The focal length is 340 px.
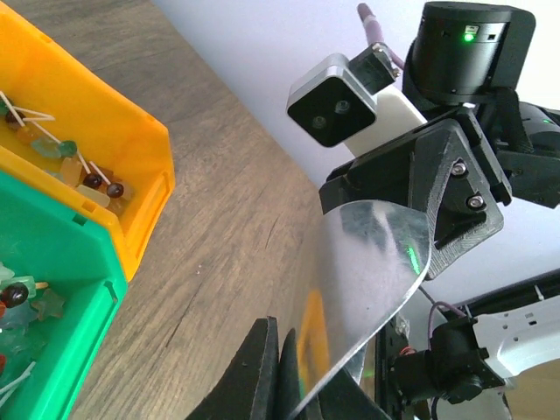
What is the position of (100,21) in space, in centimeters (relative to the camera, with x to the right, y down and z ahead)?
(-23.0, -24.0, 42.5)

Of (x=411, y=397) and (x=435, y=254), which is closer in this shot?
(x=435, y=254)

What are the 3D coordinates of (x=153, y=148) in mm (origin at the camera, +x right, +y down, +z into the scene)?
(-115, -57, 302)

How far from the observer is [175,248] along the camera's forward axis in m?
0.344

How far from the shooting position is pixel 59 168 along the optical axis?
291mm

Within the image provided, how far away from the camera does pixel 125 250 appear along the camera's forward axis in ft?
0.778

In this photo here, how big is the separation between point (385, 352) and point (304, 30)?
532mm

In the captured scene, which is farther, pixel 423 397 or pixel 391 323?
pixel 391 323

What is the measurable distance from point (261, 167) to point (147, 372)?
1.135 feet

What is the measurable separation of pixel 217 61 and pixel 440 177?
560mm

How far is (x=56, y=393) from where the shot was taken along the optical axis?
0.186m

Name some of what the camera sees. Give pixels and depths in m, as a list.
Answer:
- orange bin (134, 202): 0.298 m

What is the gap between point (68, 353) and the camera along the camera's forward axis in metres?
0.196

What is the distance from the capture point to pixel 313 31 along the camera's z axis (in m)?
0.561

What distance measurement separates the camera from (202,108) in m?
0.498

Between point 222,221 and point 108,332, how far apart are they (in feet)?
0.607

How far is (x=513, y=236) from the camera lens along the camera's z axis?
68.3 centimetres

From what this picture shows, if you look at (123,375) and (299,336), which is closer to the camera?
(299,336)
